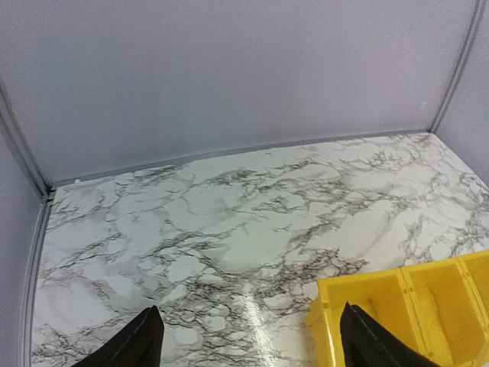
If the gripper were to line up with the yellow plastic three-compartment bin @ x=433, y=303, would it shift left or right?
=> right
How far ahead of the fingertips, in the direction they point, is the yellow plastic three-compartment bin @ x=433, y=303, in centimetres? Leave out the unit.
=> 14.9
